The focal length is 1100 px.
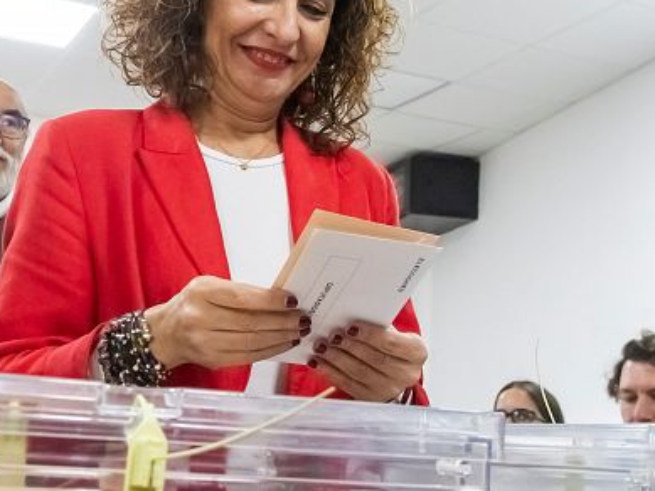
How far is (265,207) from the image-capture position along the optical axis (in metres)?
1.11

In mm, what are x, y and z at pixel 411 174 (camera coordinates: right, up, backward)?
(453, 381, -5988)

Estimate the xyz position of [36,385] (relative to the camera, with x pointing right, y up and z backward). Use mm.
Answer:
(-159, -77, -600)

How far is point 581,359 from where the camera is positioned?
4.92 meters

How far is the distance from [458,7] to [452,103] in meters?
1.03

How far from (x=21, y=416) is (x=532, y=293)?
16.2ft

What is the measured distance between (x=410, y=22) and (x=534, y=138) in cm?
142

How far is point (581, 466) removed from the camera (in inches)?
31.3

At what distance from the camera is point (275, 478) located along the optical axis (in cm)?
67

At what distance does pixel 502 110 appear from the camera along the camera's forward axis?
529 centimetres

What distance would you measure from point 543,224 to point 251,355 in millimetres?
4629

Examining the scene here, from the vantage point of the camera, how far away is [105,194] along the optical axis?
3.33 ft

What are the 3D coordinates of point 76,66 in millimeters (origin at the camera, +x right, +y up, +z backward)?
(-1122, 798, -5013)

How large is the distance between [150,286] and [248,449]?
41 centimetres

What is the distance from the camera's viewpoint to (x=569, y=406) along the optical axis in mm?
5008

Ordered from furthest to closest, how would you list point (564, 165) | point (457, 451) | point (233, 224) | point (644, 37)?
1. point (564, 165)
2. point (644, 37)
3. point (233, 224)
4. point (457, 451)

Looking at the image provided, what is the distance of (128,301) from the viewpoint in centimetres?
102

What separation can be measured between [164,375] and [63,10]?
3801 millimetres

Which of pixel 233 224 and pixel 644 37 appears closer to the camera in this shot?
pixel 233 224

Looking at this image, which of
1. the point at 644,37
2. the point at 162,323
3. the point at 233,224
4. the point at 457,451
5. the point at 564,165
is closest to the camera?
the point at 457,451

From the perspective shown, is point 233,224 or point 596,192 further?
point 596,192

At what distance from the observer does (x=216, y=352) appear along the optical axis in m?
0.84

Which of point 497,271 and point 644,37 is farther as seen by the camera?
point 497,271
